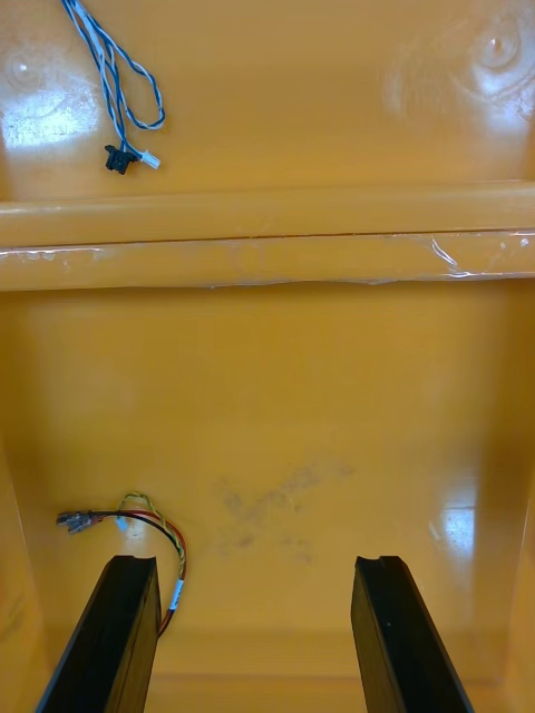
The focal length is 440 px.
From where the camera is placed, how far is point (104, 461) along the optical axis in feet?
0.822

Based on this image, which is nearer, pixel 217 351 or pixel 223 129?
pixel 223 129

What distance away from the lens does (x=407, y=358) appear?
0.226 m

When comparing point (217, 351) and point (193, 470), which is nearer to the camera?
point (217, 351)

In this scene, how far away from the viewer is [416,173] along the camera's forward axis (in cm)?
20.0

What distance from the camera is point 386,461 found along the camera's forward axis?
24.3 cm

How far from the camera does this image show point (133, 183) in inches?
8.12

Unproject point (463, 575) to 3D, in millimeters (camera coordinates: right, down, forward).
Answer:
(124, 133, 263)

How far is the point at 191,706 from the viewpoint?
0.945ft

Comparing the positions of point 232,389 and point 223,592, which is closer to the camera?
point 232,389

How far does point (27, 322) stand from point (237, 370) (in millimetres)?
113

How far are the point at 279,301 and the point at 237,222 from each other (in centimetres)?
7.6

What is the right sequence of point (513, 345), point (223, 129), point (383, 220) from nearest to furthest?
point (383, 220) → point (223, 129) → point (513, 345)

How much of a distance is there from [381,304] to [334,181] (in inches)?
2.49

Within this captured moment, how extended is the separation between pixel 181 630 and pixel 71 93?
312 mm

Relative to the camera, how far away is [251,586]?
0.271 metres

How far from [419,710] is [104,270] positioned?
145 millimetres

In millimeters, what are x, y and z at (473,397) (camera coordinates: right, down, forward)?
(114, 22, 231)

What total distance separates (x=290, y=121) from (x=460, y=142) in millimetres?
77

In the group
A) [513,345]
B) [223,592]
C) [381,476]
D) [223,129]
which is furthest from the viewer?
[223,592]

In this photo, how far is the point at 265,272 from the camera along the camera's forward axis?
153mm

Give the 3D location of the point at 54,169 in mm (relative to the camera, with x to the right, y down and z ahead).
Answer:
(-96, -88, 206)

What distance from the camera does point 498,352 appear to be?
0.224 m
